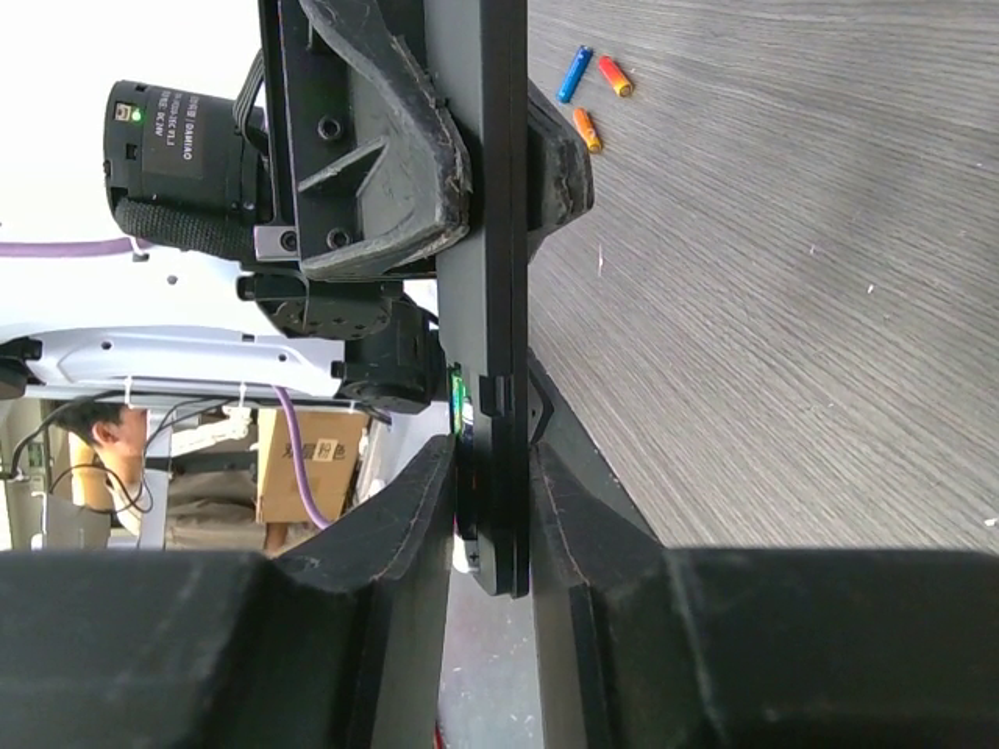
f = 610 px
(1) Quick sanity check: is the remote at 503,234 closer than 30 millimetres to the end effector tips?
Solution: Nope
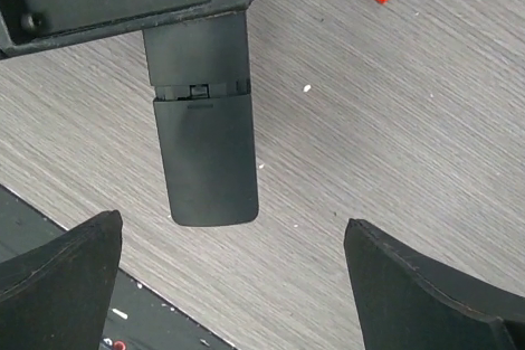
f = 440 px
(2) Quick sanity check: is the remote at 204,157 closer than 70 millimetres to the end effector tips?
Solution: Yep
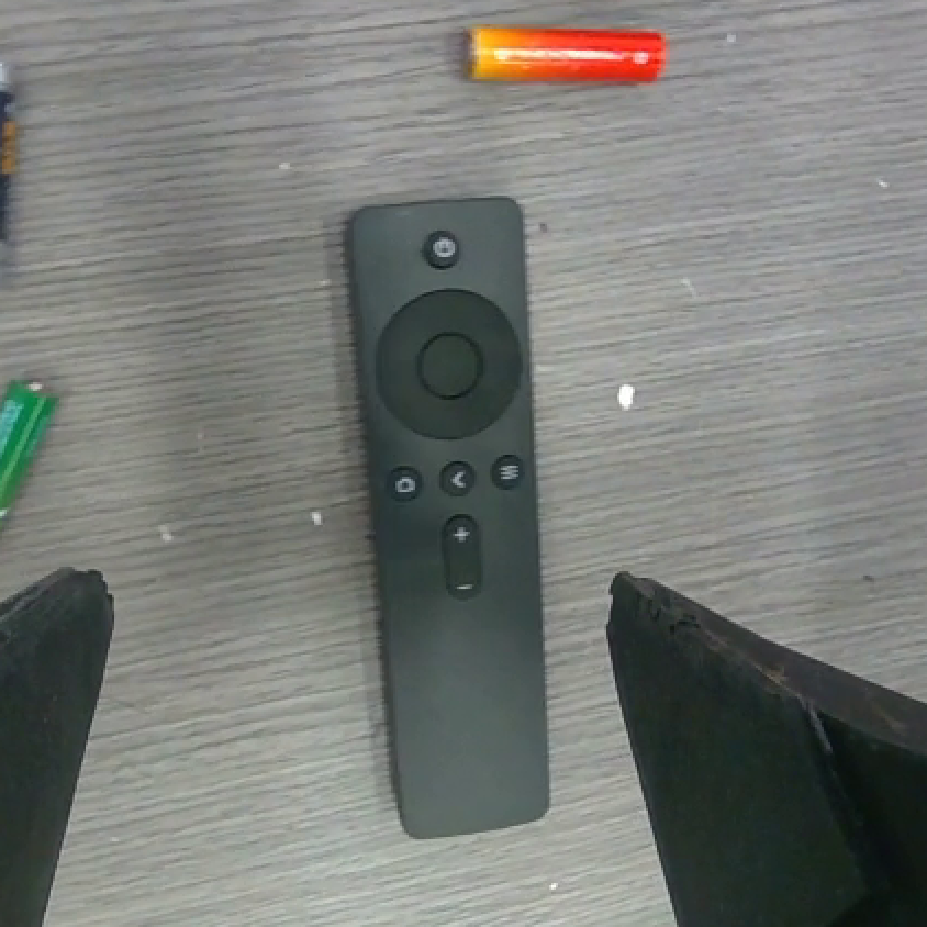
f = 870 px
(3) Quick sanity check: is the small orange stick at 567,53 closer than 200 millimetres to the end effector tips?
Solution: Yep
